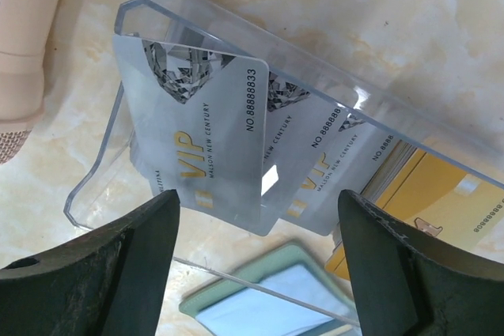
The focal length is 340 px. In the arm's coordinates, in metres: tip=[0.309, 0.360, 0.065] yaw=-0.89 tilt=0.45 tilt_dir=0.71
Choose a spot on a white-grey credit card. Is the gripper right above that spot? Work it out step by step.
White-grey credit card: pixel (196, 88)
Going straight down, the gripper lands at: (258, 195)
Gap right in the image: about -0.020 m
Gap up in the image: about 0.050 m
Image right, in the arm's axes = (cos(yaw), sin(yaw)) = (cos(-0.89), sin(-0.89)) = (0.629, -0.777)
Image up, in the arm's axes = (-sin(yaw), cos(yaw)) = (0.777, 0.629)
Move = gap right * image right + gap up * image up = -0.020 * (0.629, -0.777) + 0.050 * (0.777, 0.629) = (0.026, 0.047) m
Goal = tip + move = (0.309, 0.360) + (0.026, 0.047) = (0.335, 0.407) m
Distance to move = sqrt(0.026^2 + 0.047^2) = 0.054 m
Lined up (within 0.02 m)? 0.054 >= 0.02, so no
